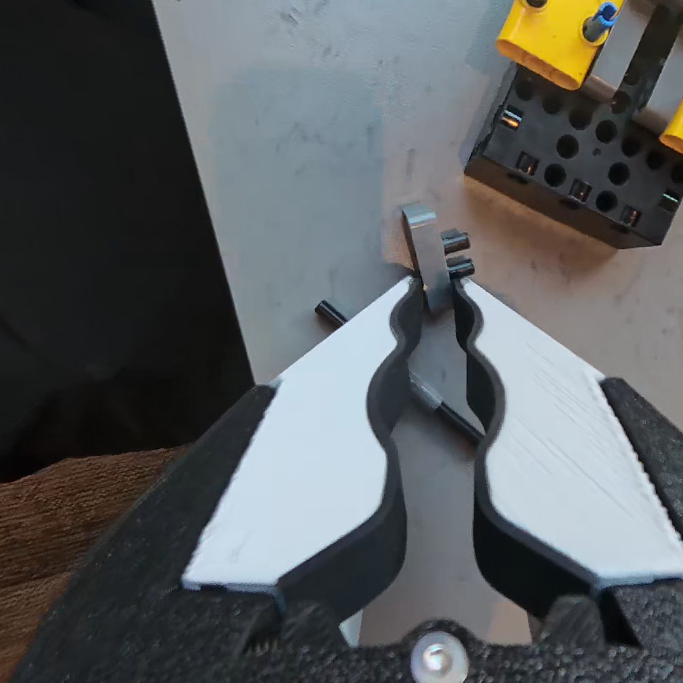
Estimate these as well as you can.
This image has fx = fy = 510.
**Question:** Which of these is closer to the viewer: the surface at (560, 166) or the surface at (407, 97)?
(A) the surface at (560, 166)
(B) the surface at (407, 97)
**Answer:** A

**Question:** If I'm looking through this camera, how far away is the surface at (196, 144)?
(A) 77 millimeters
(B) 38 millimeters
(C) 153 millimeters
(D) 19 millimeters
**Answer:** C

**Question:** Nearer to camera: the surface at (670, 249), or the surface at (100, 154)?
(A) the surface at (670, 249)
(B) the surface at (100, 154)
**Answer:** A

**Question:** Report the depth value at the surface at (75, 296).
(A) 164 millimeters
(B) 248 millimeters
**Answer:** B

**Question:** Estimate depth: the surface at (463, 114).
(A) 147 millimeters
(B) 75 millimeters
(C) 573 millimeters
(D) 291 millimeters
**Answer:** A

